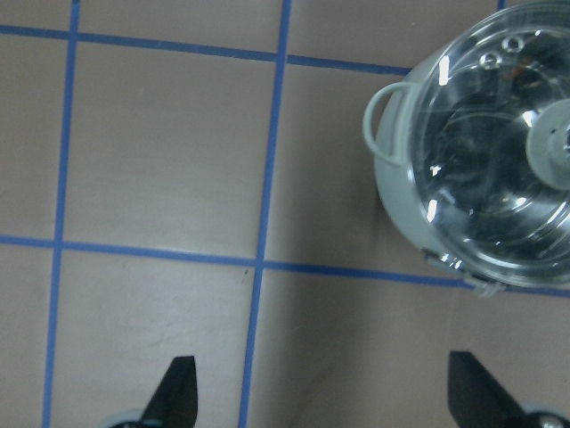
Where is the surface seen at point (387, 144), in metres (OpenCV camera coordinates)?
(0.090, -0.064, 0.371)

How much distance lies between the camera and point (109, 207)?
0.482 m

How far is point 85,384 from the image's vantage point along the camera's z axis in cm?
50.4

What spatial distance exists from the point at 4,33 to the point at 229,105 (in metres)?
0.264

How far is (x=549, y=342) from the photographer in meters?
0.500

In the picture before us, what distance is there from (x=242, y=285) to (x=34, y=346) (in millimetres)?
265

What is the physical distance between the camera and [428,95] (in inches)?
13.66

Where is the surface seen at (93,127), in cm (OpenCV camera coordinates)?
(-22.2, -10.1, 47.3)

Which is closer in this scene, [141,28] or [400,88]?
[400,88]

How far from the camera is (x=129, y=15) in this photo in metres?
0.460

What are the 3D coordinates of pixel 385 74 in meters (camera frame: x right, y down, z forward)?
(0.110, -0.159, 0.467)

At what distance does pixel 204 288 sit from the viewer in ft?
1.613

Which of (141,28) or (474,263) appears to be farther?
(141,28)

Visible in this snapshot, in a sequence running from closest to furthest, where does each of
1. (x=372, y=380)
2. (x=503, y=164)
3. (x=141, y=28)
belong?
(x=503, y=164), (x=141, y=28), (x=372, y=380)

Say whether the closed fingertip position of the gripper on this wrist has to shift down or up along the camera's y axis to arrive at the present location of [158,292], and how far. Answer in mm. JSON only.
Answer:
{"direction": "down", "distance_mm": 35}

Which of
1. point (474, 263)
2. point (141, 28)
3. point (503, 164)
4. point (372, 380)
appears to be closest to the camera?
point (474, 263)

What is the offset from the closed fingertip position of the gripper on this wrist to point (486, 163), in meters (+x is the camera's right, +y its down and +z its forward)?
(0.174, -0.106, 0.227)

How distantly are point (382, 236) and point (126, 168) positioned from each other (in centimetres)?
30.8

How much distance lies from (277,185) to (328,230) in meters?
0.079

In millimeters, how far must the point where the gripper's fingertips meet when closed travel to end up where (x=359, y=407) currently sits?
398

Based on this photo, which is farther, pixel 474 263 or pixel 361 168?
pixel 361 168

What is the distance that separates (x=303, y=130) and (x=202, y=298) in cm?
23.0

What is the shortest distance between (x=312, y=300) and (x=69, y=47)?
0.401 metres

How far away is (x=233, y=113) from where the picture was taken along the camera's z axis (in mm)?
470

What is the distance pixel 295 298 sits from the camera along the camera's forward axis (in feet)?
1.618

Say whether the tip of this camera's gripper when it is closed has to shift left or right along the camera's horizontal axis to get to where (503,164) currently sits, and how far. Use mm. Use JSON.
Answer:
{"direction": "right", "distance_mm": 190}

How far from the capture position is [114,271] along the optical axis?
19.28 inches
